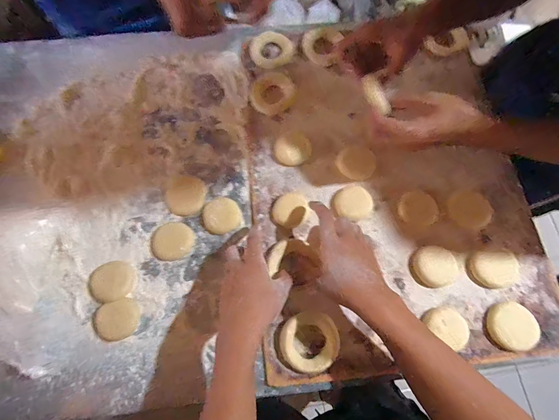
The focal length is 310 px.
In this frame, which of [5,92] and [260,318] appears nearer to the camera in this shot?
[260,318]

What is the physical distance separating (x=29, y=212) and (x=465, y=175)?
650 millimetres

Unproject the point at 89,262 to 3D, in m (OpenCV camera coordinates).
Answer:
(-0.284, 0.079, 0.462)

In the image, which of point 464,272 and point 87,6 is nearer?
point 464,272

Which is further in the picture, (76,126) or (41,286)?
(76,126)

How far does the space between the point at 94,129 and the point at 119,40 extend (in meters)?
0.189

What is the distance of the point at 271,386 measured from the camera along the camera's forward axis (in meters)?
0.412

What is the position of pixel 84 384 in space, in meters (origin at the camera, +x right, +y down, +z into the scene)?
(-0.261, 0.233, 0.413)

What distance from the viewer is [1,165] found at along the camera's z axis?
500 millimetres

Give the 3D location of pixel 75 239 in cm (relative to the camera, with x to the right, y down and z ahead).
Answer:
(-30.8, 4.5, 46.7)

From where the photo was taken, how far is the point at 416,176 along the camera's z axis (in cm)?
48.5

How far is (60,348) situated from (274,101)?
48.9 centimetres

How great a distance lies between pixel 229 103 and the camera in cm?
55.2

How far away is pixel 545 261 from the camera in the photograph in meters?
0.453

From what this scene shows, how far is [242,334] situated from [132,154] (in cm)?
35.4

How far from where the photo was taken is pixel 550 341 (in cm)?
42.0

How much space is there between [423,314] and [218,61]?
1.766ft

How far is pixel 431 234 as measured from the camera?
467 millimetres

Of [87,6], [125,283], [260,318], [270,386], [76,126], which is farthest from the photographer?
[87,6]

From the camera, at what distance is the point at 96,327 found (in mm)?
433

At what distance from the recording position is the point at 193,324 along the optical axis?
43.7cm

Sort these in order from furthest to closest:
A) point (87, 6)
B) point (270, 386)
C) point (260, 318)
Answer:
point (87, 6) > point (270, 386) > point (260, 318)

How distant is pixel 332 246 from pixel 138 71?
1.549 feet
